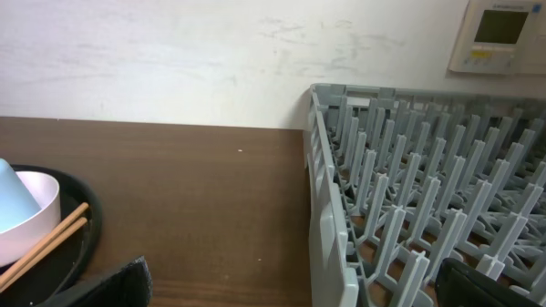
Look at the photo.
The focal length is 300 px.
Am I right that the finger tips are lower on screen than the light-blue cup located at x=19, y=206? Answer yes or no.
yes
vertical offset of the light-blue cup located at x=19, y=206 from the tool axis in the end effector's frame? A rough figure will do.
down by 4 inches
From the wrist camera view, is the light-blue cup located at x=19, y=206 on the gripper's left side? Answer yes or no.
yes
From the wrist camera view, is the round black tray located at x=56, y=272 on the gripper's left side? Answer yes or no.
yes
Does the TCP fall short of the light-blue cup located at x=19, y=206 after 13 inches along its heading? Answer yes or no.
no
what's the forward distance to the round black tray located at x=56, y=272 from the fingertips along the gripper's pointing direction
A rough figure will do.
about 5 inches
